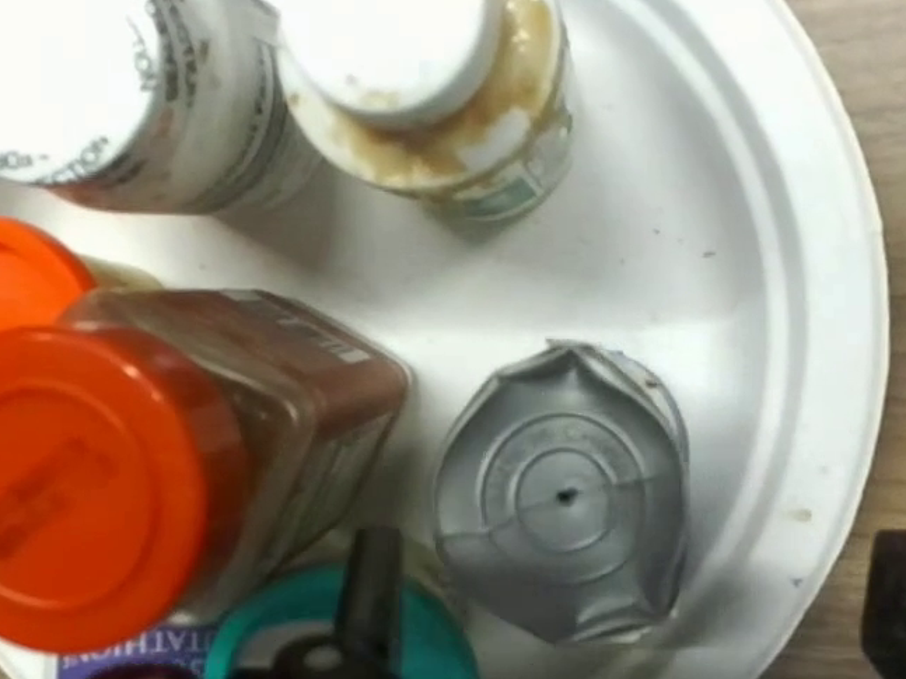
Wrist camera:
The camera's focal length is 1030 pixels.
**In this picture, how far from the camera is the round teal lid at pixel [297, 601]? No need to be exact. Tell me briefly.**
It's 18cm away.

**How far off is the white plate at pixel [696, 258] from whoever took this picture? No need to be exact. Tell me briefly.**
Roughly 22cm.

**how far away is the silvery can at pixel [559, 496] from the white bottle at pixel [422, 59]
No need to be exact. Tell me briefly.**
~7cm

**How wide must the gripper open to fit around the silvery can at pixel [559, 496]? No need to be exact. Tell me briefly.**
About 4cm, judging by the image.

